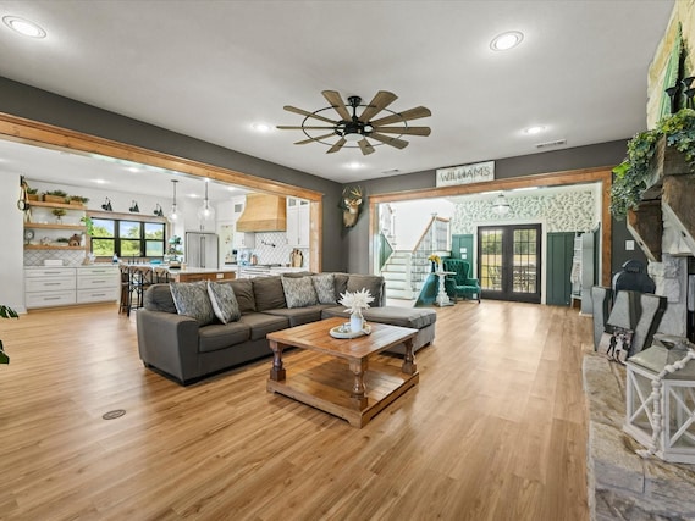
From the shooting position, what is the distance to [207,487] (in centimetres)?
169

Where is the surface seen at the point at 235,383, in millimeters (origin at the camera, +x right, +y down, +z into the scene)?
(-1060, 1159, 3008)

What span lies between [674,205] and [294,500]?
2318 mm

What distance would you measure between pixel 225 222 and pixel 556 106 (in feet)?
27.5

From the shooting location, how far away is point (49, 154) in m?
5.01

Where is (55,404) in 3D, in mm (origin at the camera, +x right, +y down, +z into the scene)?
(-2381, 1174, 2581)

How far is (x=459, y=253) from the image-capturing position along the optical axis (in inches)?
362

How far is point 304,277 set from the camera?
16.1ft

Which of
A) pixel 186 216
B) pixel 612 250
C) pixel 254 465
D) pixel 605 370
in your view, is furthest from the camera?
pixel 186 216

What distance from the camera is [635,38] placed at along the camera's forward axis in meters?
2.37

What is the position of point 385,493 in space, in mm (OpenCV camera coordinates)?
(195, 1217, 1684)

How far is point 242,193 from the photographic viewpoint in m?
8.53

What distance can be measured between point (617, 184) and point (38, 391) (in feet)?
16.2

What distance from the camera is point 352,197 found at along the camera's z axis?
676cm

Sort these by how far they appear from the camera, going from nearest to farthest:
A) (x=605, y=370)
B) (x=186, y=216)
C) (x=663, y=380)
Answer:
(x=663, y=380), (x=605, y=370), (x=186, y=216)

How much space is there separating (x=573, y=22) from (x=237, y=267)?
817 cm

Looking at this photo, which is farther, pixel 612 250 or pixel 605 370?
pixel 612 250

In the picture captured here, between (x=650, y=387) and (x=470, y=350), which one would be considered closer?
(x=650, y=387)

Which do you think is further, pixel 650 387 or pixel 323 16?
pixel 323 16

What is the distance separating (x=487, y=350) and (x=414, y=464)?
258 cm

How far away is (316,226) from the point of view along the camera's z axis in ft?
21.7

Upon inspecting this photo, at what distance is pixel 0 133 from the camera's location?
289 centimetres

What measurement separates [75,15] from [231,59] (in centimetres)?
100
